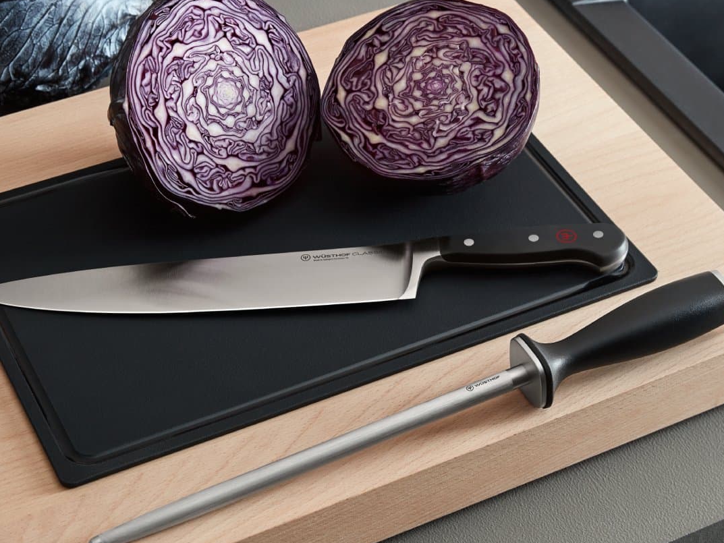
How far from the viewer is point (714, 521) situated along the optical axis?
27.9 inches

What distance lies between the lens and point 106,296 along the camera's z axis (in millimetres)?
775

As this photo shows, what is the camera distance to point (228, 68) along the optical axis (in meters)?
0.80

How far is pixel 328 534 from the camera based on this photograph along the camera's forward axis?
0.68m

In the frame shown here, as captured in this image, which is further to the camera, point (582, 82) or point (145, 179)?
point (582, 82)

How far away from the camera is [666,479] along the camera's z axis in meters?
0.73

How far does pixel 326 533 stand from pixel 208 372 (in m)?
0.12

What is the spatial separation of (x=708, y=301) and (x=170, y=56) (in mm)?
355

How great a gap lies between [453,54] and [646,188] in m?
0.16

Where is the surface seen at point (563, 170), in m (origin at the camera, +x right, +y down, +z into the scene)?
(0.14, -0.07, 0.85)

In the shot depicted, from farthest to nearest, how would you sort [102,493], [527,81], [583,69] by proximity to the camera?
[583,69] → [527,81] → [102,493]

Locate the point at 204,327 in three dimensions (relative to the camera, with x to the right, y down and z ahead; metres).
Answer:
(-0.10, 0.03, 0.76)

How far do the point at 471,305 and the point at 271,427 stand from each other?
0.15m

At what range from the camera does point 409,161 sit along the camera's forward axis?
31.9 inches

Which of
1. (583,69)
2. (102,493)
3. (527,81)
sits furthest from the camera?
(583,69)

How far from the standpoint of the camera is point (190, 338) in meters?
0.76

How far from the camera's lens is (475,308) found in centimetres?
77

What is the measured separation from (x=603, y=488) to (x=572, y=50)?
435mm

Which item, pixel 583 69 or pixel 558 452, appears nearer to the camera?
pixel 558 452

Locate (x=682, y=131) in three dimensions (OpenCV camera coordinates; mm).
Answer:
(244, -106, 954)

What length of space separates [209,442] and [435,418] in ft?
0.42

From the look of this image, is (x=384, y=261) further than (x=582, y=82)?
No

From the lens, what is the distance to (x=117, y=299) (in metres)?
0.77
